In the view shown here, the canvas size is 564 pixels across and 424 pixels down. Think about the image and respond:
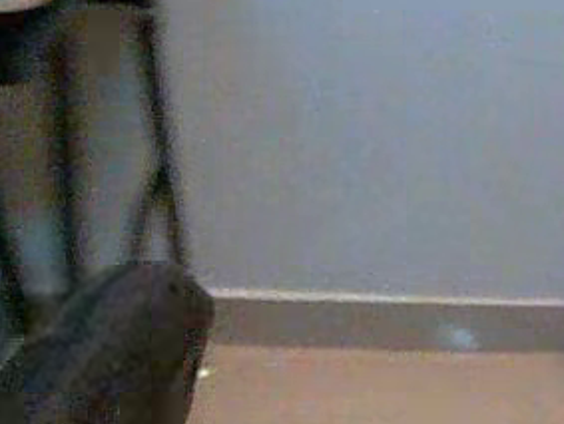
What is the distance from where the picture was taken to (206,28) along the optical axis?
2.992 feet

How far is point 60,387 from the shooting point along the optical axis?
0.07 metres

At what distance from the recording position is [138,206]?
994mm

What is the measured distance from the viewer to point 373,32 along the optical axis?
0.89m

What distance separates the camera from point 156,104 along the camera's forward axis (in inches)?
35.97

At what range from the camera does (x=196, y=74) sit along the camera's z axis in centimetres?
94.5

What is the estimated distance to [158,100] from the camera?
91.0cm
